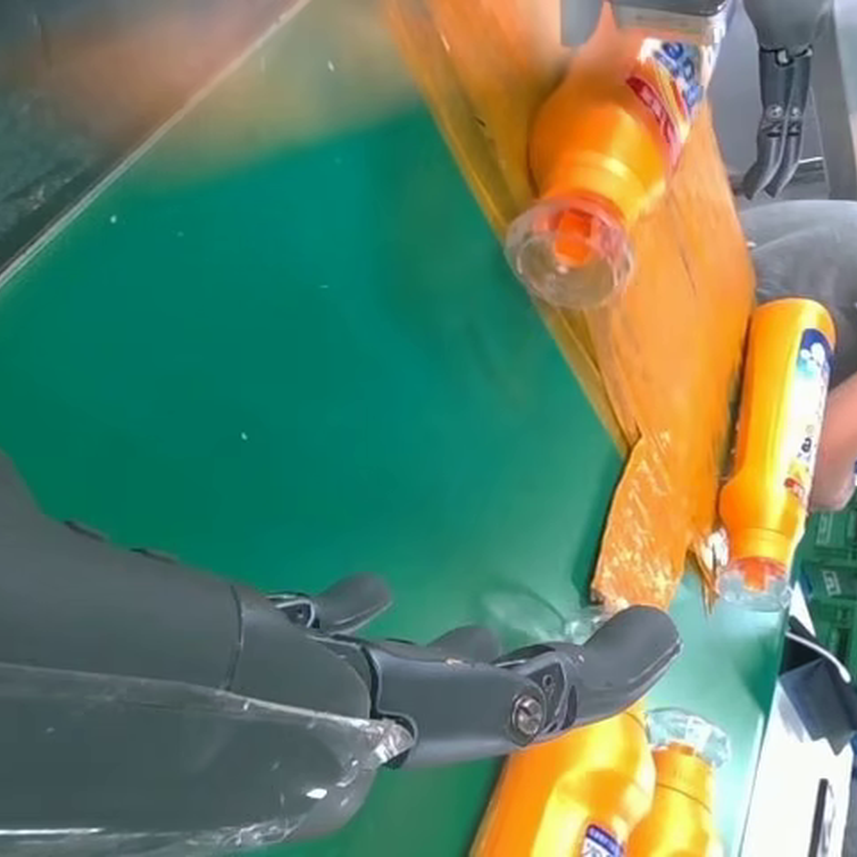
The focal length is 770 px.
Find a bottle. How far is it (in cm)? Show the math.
Position in the image: (786, 374)
Opposite edges: (746, 602), (798, 298)
Apparent size = √((798 − 746)² + (602 − 298)²) = 308 px
Real size ≈ 28.3 cm
Distance = focal length × real size / apparent size = 770 × 28.3 / 308 = 70.8 cm
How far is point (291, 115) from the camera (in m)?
0.296
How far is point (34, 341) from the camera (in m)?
0.218
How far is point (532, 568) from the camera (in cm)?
43.3
